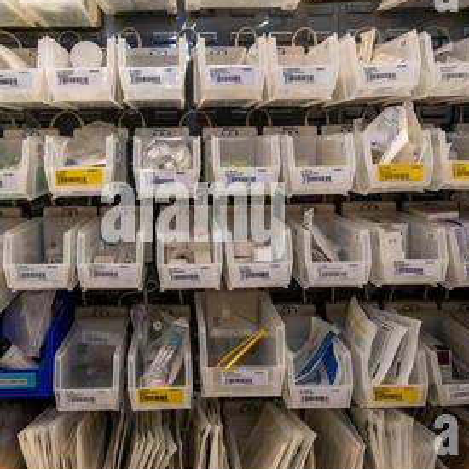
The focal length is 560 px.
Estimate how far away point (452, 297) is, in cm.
103.2
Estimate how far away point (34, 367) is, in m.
0.828
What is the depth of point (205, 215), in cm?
84.7
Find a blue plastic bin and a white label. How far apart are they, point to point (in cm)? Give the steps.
Blue plastic bin: at (17, 377), depth ≈ 82.2 cm
White label: at (232, 75), depth ≈ 78.7 cm
Difference in the image plane ≈ 53.9 cm
Depth difference = 82.2 - 78.7 = 3.5 cm
Total distance = √(difference in the image plane² + depth difference²) = √(53.9² + 3.5²) = 54.0 cm
